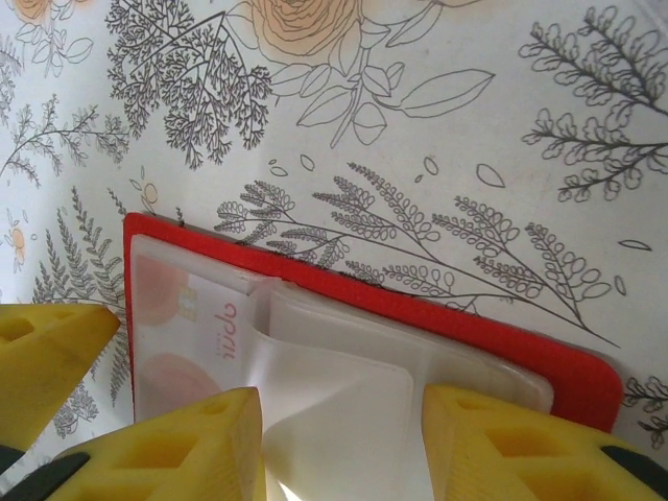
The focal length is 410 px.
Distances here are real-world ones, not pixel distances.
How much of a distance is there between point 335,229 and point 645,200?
0.219 ft

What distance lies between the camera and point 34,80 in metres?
0.18

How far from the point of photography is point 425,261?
0.10 m

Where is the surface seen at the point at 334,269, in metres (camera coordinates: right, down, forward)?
(-0.001, 0.005, 0.111)

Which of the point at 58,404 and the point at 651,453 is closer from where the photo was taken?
the point at 651,453

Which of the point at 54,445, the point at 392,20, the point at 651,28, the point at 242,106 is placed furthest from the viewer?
the point at 54,445

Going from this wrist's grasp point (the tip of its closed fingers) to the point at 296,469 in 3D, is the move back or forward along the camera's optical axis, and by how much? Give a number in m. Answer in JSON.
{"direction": "forward", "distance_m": 0.028}

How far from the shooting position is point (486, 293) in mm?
90

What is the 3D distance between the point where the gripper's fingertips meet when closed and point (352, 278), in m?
0.03

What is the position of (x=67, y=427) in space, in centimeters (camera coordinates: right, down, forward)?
(-15.0, 9.8, 22.3)

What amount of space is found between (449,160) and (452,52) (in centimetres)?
2.2

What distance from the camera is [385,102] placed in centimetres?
9.6

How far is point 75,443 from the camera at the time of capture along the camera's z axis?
0.22m

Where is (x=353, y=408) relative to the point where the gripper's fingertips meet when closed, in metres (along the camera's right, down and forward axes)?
(0.003, 0.006, 0.014)

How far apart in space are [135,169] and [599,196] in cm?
14.8

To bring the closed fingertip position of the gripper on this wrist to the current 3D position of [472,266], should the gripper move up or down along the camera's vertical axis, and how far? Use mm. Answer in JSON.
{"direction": "up", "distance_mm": 32}

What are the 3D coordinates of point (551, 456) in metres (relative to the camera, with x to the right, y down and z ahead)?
(0.035, 0.033, 0.065)

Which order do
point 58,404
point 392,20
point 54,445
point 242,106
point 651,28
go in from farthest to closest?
point 54,445, point 58,404, point 242,106, point 392,20, point 651,28

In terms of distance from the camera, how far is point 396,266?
0.10m

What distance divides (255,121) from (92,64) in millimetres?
88

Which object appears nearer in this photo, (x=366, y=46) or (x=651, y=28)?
(x=651, y=28)

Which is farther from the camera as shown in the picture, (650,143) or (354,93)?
(354,93)

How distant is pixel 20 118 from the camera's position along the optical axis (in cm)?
19.5

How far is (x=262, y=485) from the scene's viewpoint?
0.12 m

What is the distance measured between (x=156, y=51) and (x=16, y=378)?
0.12 m

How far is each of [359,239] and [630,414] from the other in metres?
0.07

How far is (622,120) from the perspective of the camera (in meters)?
0.07
